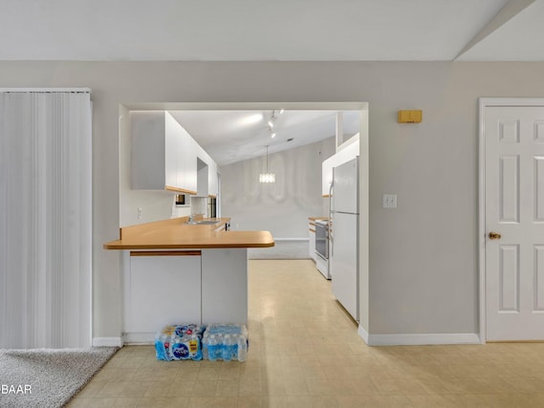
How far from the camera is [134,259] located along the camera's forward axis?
256 centimetres

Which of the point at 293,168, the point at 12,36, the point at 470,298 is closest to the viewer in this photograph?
the point at 12,36

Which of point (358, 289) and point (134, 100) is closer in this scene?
point (134, 100)

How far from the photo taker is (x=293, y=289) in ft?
14.0

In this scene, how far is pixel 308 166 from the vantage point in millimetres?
9780

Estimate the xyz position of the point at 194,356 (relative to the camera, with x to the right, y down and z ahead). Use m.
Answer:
(-0.60, 1.17, 2.34)

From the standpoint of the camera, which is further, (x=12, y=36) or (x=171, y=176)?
(x=171, y=176)

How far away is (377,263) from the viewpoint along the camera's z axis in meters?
2.66

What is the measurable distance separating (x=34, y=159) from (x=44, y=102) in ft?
1.49

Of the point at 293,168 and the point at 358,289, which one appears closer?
the point at 358,289

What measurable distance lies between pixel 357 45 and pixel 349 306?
2446 millimetres

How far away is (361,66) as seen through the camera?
2630mm

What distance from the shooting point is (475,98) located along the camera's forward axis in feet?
8.81

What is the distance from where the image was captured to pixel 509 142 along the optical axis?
8.85 ft

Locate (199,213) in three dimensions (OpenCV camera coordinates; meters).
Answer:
(-1.54, 0.20, 6.44)

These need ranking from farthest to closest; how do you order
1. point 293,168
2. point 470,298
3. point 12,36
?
point 293,168 > point 470,298 > point 12,36

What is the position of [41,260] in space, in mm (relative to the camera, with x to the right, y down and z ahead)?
(-1813, 444, 2347)

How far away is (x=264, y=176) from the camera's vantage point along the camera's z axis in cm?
831

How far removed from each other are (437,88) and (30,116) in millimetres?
3339

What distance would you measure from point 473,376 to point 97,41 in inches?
145

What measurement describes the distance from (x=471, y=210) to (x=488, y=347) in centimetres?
114

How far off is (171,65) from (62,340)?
2.39m

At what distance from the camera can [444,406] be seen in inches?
74.2
